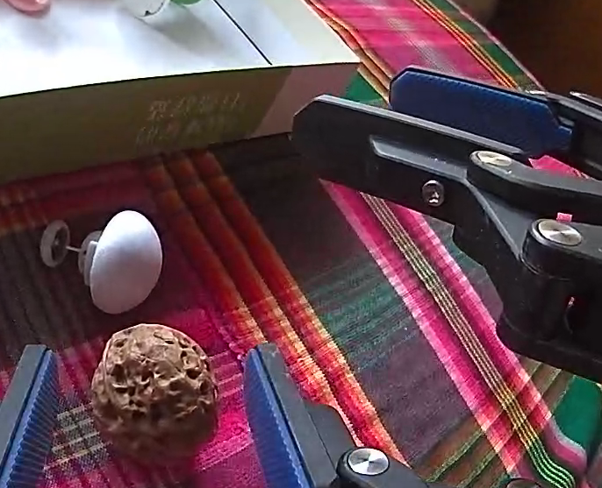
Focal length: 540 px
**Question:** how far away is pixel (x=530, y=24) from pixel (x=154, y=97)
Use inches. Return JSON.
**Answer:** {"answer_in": 38.6}

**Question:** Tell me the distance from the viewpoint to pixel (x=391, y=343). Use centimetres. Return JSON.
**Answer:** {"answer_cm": 17.4}

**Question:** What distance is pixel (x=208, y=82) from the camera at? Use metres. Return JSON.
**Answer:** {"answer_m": 0.152}

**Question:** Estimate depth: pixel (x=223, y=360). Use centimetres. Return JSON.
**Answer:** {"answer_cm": 14.2}

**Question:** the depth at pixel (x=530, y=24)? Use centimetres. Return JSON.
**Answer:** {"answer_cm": 90.9}

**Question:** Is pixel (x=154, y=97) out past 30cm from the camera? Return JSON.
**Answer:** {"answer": false}

